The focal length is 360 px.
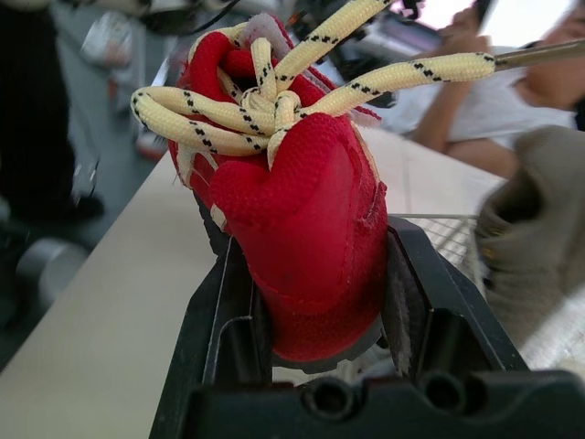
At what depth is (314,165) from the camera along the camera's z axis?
0.060 meters

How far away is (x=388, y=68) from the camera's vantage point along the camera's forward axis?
0.241 ft

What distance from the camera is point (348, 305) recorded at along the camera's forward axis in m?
0.077

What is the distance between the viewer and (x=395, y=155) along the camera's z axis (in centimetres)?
71.3

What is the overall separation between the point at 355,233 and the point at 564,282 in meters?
0.212

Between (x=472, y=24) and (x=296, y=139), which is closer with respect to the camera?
(x=296, y=139)

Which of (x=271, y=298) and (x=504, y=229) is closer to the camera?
(x=271, y=298)

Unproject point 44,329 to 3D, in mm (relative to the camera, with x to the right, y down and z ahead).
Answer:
(-223, 100, 315)

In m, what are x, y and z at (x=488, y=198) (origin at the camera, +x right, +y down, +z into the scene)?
(0.153, -0.016, 0.274)

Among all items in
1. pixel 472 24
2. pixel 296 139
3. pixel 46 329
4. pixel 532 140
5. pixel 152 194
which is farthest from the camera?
pixel 472 24

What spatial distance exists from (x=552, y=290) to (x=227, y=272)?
23.2 centimetres

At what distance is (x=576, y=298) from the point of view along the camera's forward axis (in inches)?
8.59

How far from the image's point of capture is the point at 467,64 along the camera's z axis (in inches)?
2.83

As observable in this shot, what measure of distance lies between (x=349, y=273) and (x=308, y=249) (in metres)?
0.014

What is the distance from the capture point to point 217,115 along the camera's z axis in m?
0.072

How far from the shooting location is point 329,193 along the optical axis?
62 millimetres

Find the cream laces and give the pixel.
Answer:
(266, 105)

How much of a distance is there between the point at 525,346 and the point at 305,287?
0.834 ft
